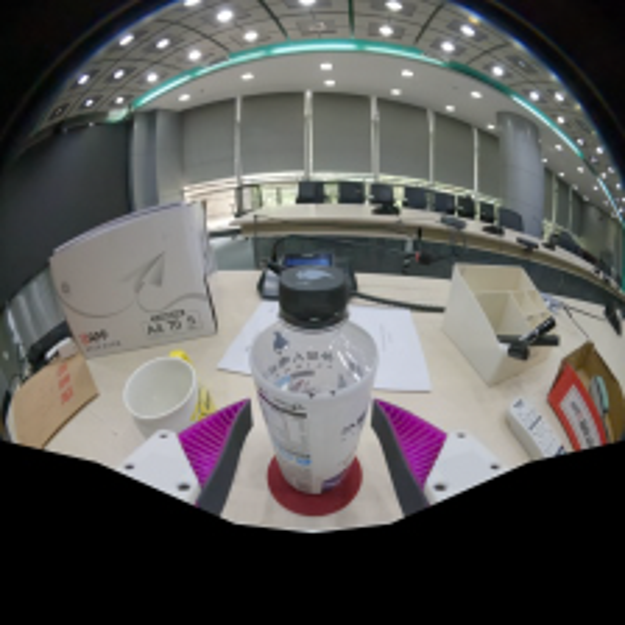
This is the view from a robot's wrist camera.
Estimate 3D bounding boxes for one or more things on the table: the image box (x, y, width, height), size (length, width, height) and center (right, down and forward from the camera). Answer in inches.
white cup: [123, 357, 75, 81], [3.4, 3.2, 3.4], [-5.7, 4.1, 7.9] in

